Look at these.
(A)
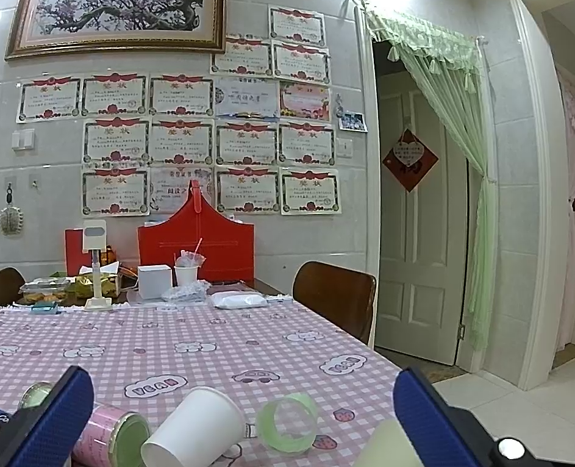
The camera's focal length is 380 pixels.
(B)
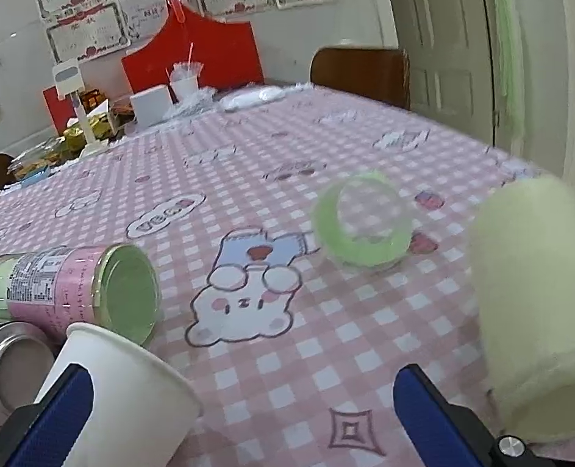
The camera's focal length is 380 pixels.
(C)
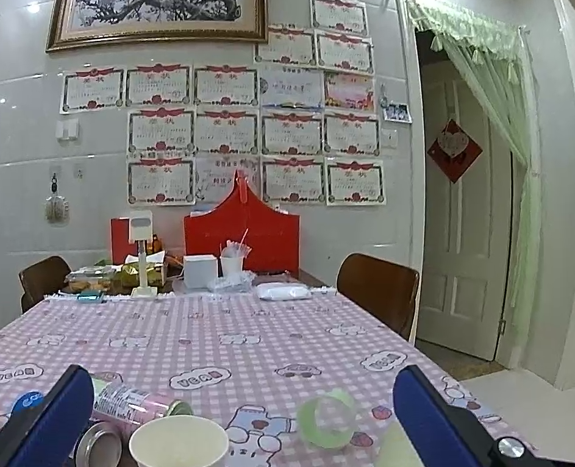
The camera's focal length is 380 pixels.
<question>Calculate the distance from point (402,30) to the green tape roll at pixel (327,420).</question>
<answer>1.82 meters.</answer>
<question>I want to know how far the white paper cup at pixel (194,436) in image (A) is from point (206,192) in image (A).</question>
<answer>1.28 meters.</answer>
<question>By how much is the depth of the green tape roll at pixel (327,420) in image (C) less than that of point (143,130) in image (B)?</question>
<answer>0.42 meters.</answer>
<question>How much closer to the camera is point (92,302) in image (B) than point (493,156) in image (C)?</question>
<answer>1.91 meters.</answer>
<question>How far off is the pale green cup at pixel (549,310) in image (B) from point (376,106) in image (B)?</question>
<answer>0.56 meters.</answer>
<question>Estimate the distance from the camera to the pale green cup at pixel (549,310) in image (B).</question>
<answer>0.11 meters.</answer>
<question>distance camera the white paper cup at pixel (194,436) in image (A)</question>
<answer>0.29 meters.</answer>
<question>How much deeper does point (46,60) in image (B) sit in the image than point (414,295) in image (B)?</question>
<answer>0.80 meters.</answer>
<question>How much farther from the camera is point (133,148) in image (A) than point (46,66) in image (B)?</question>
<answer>0.36 meters.</answer>
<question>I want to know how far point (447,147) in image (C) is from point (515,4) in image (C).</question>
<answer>1.19 meters.</answer>
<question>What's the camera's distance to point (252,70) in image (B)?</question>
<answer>1.11 meters.</answer>
